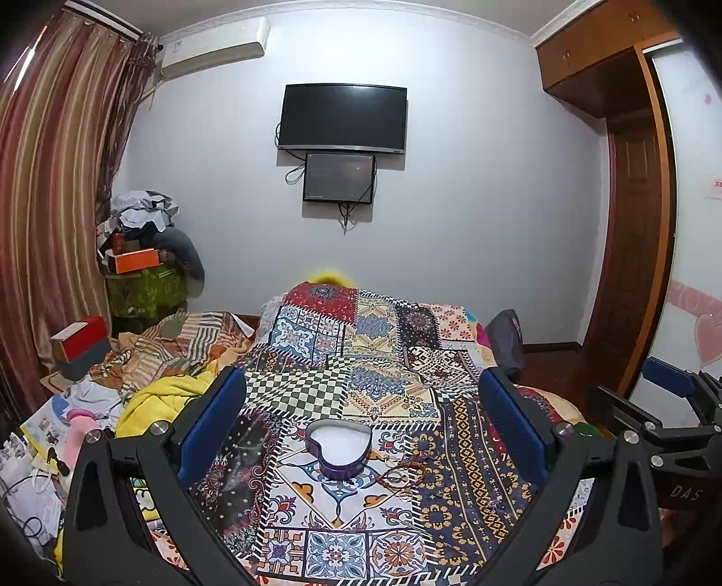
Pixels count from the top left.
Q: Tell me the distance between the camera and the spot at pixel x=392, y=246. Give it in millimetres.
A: 1656 millimetres
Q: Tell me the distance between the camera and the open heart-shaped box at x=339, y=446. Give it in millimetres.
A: 360 millimetres
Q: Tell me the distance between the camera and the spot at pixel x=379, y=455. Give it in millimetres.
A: 368 millimetres
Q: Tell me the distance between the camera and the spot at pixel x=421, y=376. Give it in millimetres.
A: 656 millimetres
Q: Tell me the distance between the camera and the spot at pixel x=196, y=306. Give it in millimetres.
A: 1739 millimetres
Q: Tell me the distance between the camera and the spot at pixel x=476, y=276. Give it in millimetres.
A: 1711 millimetres
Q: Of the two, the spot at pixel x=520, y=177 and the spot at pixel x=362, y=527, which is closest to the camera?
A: the spot at pixel x=362, y=527
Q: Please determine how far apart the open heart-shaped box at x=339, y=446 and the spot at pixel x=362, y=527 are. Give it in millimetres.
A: 139 millimetres
